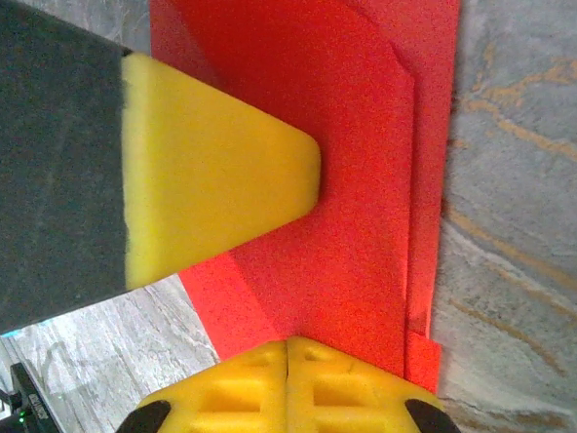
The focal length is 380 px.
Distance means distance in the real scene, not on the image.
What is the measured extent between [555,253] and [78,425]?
0.329 m

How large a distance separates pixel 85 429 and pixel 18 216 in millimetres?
277

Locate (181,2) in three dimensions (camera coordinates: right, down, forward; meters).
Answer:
(-0.030, -0.061, 0.107)

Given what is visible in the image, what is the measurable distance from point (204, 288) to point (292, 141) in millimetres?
68

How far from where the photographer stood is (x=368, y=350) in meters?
0.078

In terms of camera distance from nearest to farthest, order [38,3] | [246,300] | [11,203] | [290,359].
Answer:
[11,203]
[290,359]
[246,300]
[38,3]

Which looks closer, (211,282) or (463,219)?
(463,219)

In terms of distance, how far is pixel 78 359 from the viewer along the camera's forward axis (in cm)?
24.7

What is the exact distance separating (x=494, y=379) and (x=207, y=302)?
0.272 feet

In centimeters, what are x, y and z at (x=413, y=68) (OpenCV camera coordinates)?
(2.1, -2.5, 6.4)

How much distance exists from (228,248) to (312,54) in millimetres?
43

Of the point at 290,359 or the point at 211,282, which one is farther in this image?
the point at 211,282

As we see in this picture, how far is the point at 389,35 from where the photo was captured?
66mm

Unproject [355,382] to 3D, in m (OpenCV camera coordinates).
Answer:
(0.012, 0.031, 0.071)

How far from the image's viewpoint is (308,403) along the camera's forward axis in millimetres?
63

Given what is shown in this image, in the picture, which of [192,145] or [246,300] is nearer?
[192,145]

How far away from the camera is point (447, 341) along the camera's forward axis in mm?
68

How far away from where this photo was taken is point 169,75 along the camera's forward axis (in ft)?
0.176

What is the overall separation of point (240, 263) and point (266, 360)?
0.103ft

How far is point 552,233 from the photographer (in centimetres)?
5.5

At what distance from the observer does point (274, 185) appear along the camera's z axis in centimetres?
6.8

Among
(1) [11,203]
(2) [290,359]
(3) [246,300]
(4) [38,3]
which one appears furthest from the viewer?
(4) [38,3]

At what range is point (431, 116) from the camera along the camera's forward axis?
0.208 ft
